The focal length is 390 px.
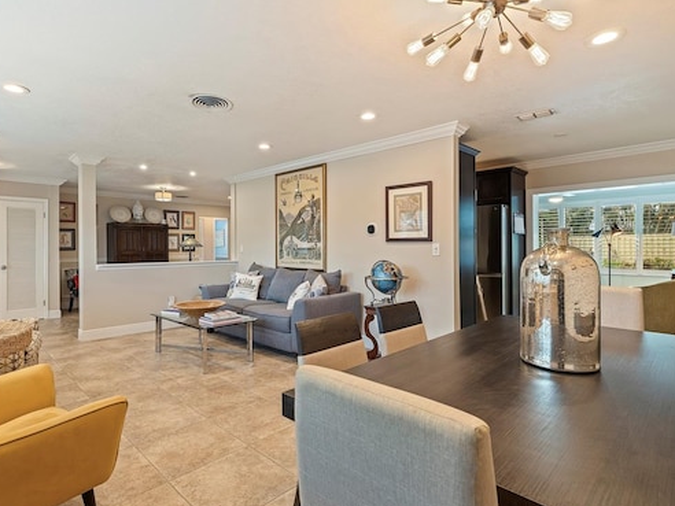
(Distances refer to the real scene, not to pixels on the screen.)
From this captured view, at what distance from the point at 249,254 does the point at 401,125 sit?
349 cm

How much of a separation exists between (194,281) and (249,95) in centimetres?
379

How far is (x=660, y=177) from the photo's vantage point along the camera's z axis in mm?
4591

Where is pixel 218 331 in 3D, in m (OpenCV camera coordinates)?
(-1.64, 1.07, 5.20)

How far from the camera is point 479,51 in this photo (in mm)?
1903

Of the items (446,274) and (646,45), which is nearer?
(646,45)

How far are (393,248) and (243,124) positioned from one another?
6.81ft

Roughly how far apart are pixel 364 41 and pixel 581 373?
191 centimetres

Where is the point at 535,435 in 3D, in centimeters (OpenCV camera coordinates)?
(48, 44, 98)

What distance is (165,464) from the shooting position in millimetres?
2098

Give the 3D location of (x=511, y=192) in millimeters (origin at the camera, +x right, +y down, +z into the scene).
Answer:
(2164, -765, 5018)

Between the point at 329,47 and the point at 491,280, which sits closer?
the point at 329,47

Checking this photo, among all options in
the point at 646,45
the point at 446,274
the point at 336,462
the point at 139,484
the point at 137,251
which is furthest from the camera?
the point at 137,251

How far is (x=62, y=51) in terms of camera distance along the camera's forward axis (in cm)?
213

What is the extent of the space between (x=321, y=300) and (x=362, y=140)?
5.98 ft

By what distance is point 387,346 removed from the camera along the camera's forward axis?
193 centimetres

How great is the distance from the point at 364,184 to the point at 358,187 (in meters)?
0.09

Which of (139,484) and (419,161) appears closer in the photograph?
(139,484)

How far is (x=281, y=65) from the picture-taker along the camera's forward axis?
2403 mm

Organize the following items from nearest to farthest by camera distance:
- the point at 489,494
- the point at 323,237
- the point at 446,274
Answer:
the point at 489,494 < the point at 446,274 < the point at 323,237

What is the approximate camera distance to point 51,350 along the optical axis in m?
4.30

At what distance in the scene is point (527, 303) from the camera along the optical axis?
1573mm

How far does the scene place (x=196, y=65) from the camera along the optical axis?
2.37 metres
